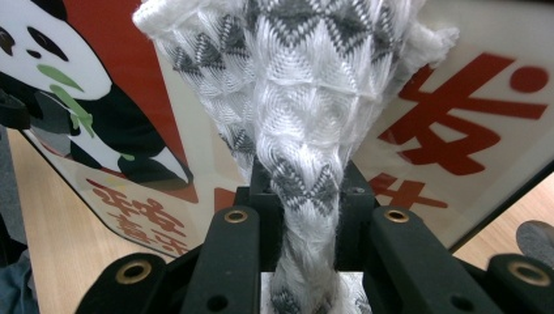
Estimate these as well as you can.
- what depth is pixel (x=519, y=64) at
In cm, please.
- 7.7 cm
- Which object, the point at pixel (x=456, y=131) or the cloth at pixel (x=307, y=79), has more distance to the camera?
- the point at pixel (x=456, y=131)
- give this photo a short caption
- gripper pinching a white and grey patterned cloth
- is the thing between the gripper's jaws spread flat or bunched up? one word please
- bunched
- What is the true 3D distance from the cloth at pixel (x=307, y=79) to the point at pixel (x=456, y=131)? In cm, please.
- 6.5 cm
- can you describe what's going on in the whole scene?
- a black gripper is holding a shiny white cloth with a grey zigzag pattern. behind it is a cream and red printed surface with a cartoon panda and big red characters. some light wood shows around the edges.
